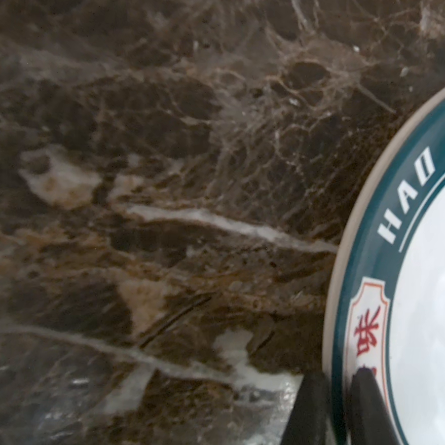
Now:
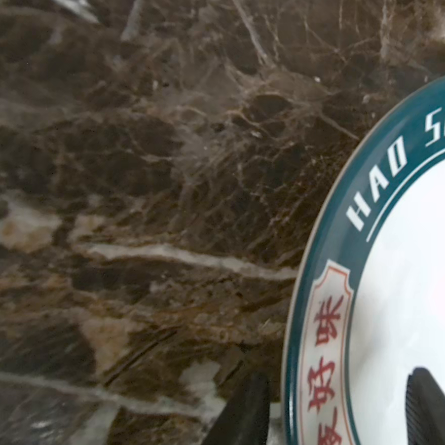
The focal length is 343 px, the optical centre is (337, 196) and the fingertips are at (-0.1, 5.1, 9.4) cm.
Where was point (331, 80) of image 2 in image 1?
[370, 51]
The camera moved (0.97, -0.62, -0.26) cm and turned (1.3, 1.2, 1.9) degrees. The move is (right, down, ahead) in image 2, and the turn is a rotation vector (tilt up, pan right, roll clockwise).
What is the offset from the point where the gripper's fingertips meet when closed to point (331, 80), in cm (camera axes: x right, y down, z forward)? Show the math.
In image 1: (370, 51)
Lens distortion: small
Without the rotation = (370, 51) rotated by (-1.3, -1.2, -1.9) degrees = (358, 59)
Parallax in x = 358 - 331 = 27 px
Pixels from centre = 358 - 337 = 21 px
Depth = (focal length * move right - pixels from centre * move ahead) / parallax = (343 * 0.97 - 21 * (-0.26)) / 27 = (332.71 - (-5.46)) / 27 = 338.17 / 27 = 12.5 cm
Right of the camera: about -0.2 cm
Down from the camera: about -3.9 cm
From the fingertips = (right, down, depth) - fingertips = (-0.2, -3.9, 12.5) - (-0.1, 5.1, 9.4) = (-0.1, -9.0, 3.1) cm
Between the fingers? no
